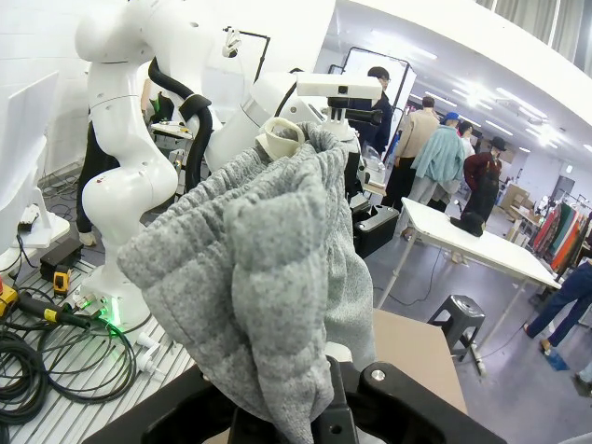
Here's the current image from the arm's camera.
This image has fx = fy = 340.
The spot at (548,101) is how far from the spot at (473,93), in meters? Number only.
1.69
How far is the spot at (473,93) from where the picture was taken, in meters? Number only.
5.17
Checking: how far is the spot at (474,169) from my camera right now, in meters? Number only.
3.52
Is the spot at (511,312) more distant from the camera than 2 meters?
yep
